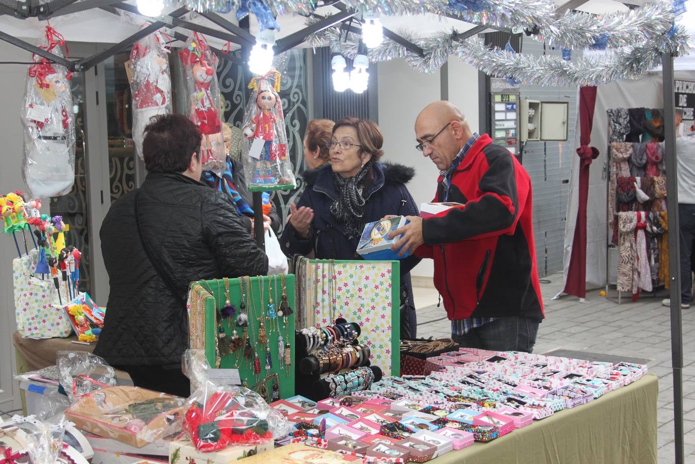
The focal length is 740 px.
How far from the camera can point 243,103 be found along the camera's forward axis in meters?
6.87

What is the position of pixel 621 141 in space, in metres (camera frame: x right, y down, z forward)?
(3.15, -1.05, 8.47)

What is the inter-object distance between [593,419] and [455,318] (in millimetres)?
805

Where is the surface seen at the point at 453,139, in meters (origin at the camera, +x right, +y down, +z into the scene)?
(0.45, -0.39, 3.14)

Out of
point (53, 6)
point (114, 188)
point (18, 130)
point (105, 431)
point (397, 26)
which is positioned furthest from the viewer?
point (114, 188)

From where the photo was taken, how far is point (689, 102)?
9141 millimetres

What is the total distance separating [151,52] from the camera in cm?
326

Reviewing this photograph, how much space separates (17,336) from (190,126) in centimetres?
179

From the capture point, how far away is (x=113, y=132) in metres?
6.12

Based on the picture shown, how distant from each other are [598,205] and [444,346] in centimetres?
615

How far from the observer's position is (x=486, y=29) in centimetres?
422

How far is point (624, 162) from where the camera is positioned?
8.32 meters

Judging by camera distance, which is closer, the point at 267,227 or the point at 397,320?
the point at 397,320

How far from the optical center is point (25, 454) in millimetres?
1823

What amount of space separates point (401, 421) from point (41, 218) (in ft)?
7.33

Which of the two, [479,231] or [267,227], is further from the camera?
[267,227]

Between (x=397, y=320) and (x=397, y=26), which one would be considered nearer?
(x=397, y=320)

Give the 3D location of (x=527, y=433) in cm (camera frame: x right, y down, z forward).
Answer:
(57, 63, 231)

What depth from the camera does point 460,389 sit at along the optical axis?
2.63 m

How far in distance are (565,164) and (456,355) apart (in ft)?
27.6

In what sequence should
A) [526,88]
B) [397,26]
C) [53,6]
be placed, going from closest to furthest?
[53,6]
[397,26]
[526,88]

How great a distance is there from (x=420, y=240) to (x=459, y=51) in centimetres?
184

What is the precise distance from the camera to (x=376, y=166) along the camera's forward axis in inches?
139
